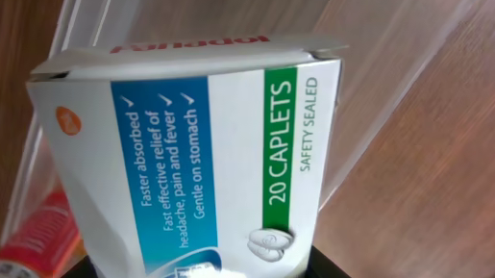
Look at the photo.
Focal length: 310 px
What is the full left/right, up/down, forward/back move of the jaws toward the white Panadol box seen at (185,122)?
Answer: 0 inches left, 2 inches up, 1 inch back.
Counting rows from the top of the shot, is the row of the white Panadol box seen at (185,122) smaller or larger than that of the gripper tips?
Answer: The row number is smaller for the white Panadol box seen at (185,122).
